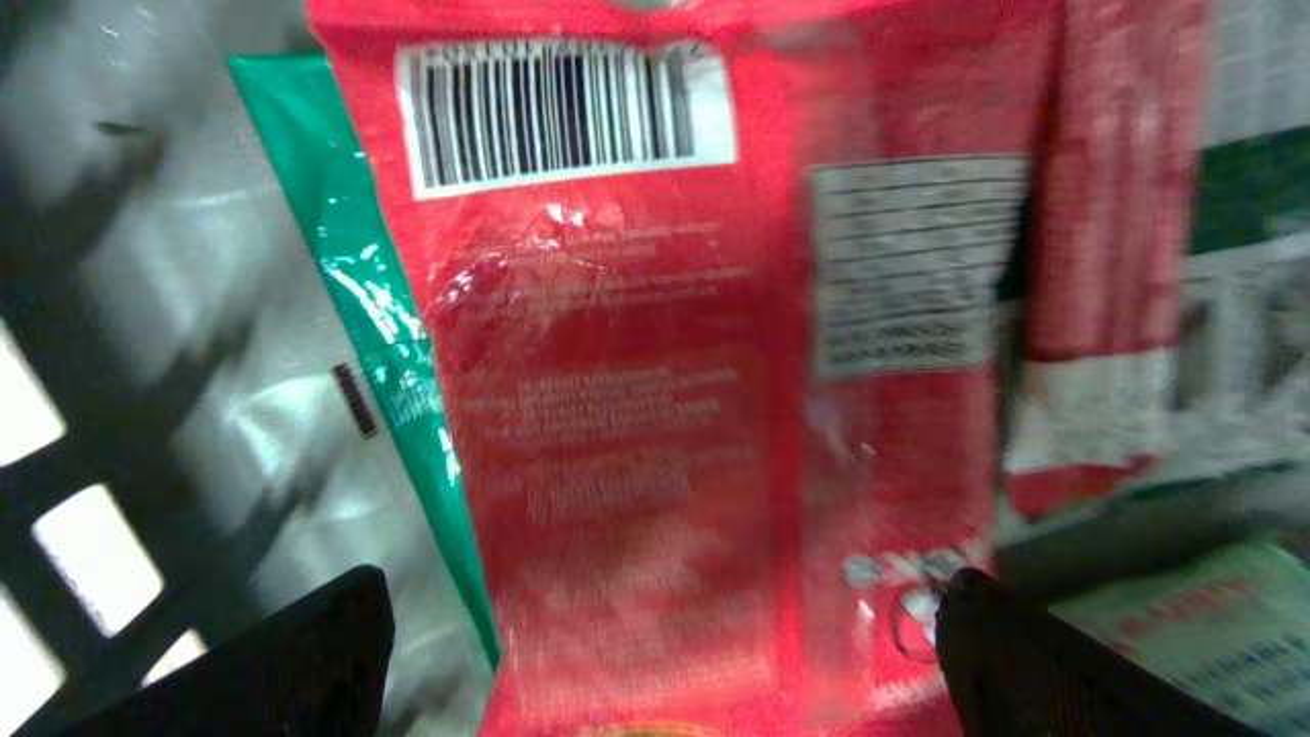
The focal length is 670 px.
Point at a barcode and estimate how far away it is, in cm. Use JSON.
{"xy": [525, 111], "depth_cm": 8.6}
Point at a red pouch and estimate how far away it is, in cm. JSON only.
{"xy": [1089, 437], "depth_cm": 13.2}
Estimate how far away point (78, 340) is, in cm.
11.9
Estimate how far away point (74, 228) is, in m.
0.118
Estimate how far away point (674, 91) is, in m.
0.086
